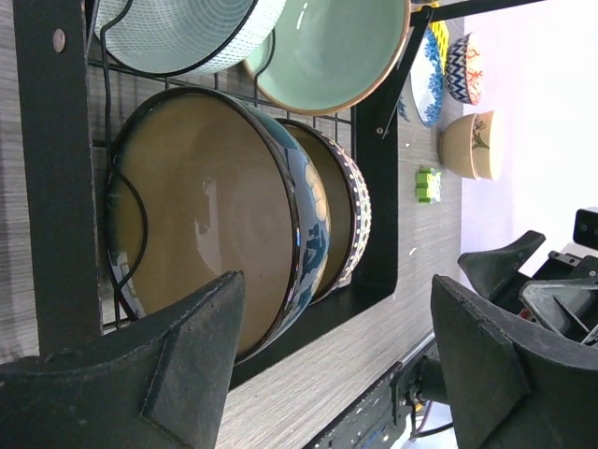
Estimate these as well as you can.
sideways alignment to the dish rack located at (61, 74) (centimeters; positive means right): -9.9
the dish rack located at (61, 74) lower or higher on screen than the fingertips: higher
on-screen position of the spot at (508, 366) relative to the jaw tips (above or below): below
